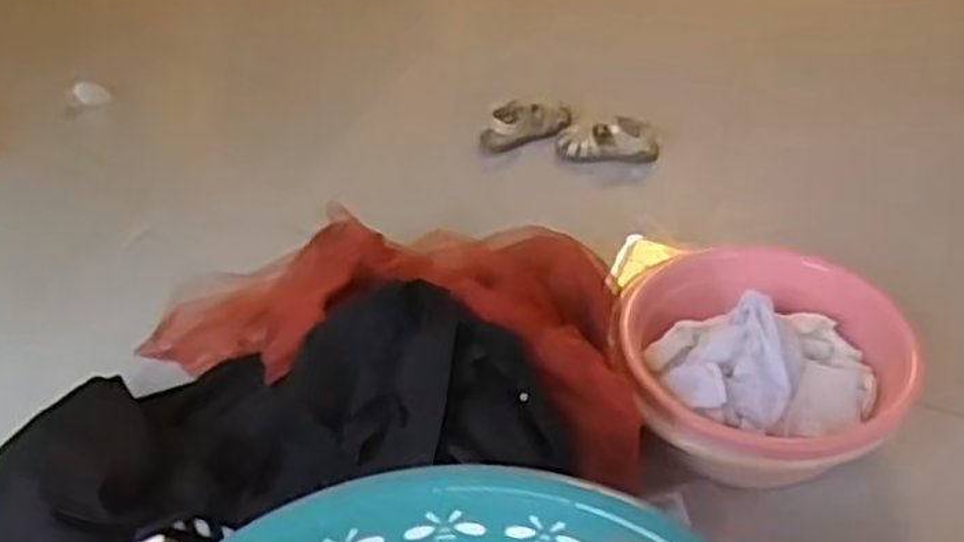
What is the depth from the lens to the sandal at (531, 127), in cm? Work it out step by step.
Edge pixels: (479, 140), (571, 111)
Real span across the line of sight ≈ 15.5 cm
Apparent span = √((571 − 479)² + (140 − 111)²) = 96 px
Focal length ≈ 900 px
Distance from the camera = focal length × real span / apparent span = 900 × 15.5 / 96 = 145.3 cm
